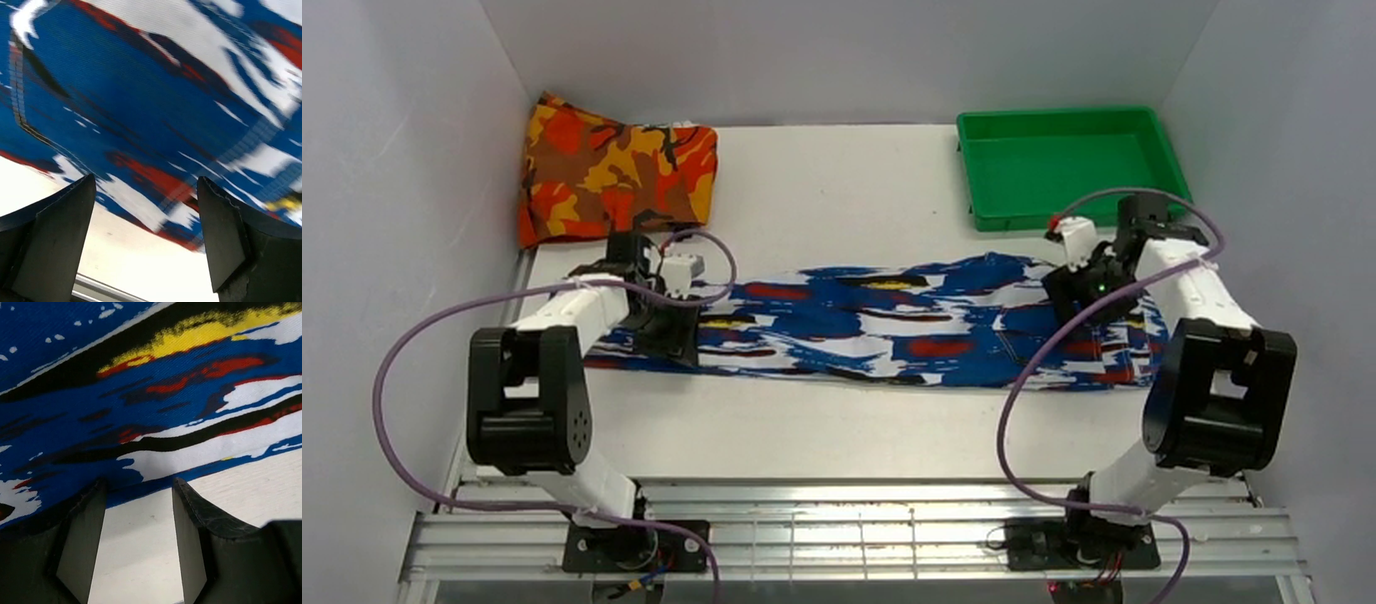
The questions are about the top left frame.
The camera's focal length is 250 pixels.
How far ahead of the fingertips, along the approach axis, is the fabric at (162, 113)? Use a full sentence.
The axial distance from the jaws to the fabric at (162, 113) is 5.7 centimeters.

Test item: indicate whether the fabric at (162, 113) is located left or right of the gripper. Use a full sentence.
The lateral correction needed for the fabric at (162, 113) is to the right.

